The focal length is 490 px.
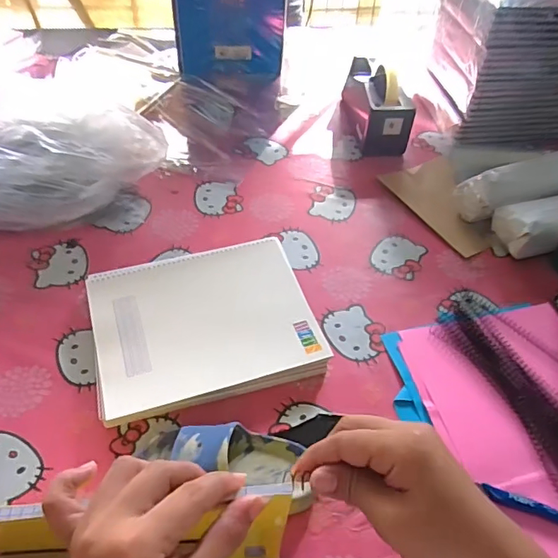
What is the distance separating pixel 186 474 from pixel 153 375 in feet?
0.870

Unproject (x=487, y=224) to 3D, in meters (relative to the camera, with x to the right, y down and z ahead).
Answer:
(0.309, -0.081, 0.734)

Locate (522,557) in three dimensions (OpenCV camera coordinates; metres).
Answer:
(0.125, 0.143, 0.253)

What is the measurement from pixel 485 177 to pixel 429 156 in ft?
0.567

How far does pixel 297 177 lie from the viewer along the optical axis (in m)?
0.814

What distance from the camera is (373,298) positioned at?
2.140ft

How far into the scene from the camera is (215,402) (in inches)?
21.47

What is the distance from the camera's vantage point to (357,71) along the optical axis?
92.5cm

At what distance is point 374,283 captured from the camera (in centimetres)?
67.0

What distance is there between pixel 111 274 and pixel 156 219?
14.1 centimetres

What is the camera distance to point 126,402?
509mm

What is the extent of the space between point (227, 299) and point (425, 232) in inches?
12.76

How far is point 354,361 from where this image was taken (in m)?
0.591

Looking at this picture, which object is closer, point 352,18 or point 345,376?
point 345,376

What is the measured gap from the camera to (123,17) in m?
1.657

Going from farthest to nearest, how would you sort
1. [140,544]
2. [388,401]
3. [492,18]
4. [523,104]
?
[523,104] > [492,18] > [388,401] > [140,544]

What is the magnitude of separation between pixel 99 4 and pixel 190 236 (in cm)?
132.1

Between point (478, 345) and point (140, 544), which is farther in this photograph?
point (478, 345)

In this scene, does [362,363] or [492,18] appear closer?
[362,363]

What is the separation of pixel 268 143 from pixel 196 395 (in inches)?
20.00

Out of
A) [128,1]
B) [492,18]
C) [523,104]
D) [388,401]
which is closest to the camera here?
[388,401]

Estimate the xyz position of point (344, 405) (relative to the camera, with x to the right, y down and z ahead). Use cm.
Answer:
(7.3, 14.1, 54.8)

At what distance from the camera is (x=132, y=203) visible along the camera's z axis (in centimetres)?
72.8
